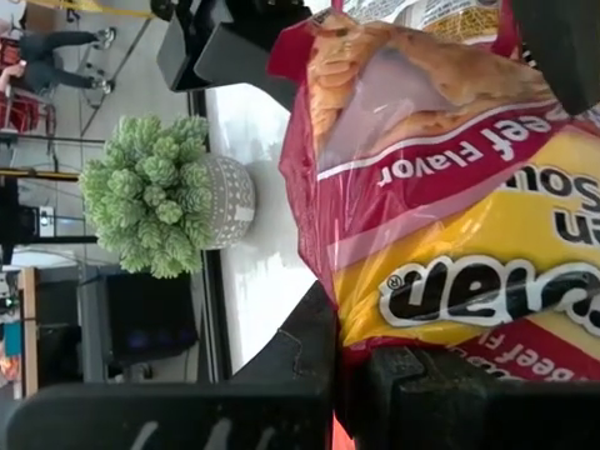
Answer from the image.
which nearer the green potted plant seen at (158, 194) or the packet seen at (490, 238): packet
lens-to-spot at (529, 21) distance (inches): 3.1
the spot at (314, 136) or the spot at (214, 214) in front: spot at (314, 136)
